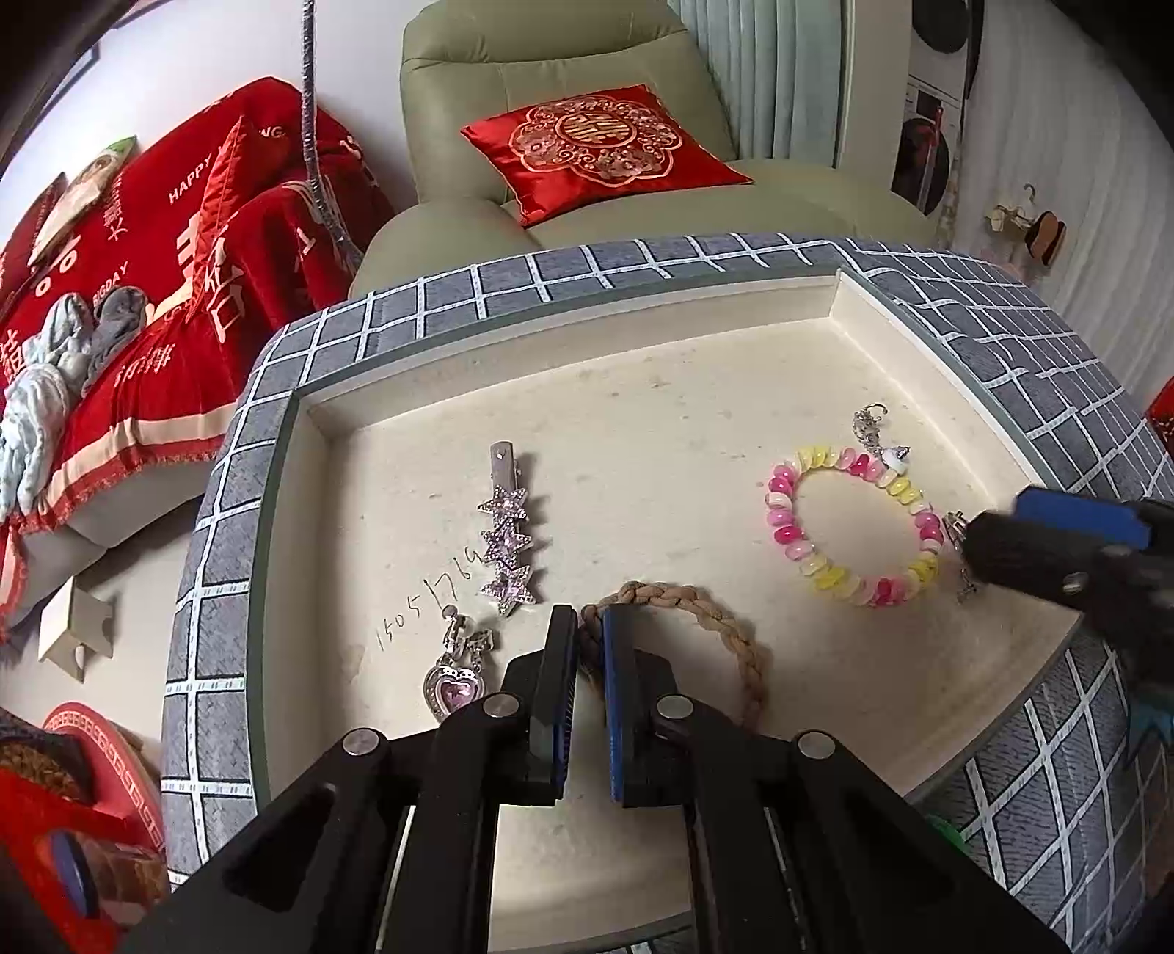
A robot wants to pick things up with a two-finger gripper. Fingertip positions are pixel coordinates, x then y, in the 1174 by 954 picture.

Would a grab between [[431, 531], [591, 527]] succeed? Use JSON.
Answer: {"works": true}

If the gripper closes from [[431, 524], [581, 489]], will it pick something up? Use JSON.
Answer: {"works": true}

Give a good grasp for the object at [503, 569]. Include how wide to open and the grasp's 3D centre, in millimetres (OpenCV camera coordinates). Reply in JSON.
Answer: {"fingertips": [[454, 529], [559, 510]], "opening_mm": 38, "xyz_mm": [-30, 6, 155]}

